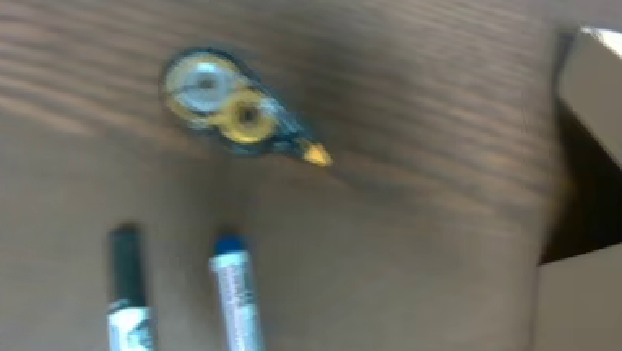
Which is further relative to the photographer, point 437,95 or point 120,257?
point 437,95

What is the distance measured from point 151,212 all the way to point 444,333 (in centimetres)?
16.4

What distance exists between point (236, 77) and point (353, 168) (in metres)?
0.08

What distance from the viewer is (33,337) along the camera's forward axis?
242mm

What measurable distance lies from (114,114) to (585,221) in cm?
26.9

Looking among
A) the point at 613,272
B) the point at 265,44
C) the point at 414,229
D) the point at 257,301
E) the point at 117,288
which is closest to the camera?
the point at 613,272

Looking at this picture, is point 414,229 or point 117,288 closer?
point 117,288

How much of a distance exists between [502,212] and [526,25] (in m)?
0.12

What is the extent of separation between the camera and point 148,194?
271 mm

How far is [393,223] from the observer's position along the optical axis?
11.19 inches

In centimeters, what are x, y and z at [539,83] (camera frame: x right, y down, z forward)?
(14.0, -5.5, 32.4)

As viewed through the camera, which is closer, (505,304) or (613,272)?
(613,272)

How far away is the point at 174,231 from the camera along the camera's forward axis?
26.7 cm

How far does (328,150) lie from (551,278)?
0.14 metres

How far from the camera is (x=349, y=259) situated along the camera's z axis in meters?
0.28

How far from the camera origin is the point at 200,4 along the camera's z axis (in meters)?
0.31

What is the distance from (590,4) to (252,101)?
234 millimetres

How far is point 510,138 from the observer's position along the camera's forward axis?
1.017 ft

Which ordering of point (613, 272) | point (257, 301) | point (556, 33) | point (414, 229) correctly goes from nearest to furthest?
point (613, 272), point (257, 301), point (414, 229), point (556, 33)

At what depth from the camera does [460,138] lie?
30.5 cm

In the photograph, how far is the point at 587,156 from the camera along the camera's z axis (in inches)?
12.37

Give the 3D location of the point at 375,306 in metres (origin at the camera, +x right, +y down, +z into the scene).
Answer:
(0.034, 0.068, 0.269)

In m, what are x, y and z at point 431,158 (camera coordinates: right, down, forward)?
(0.068, -0.009, 0.299)
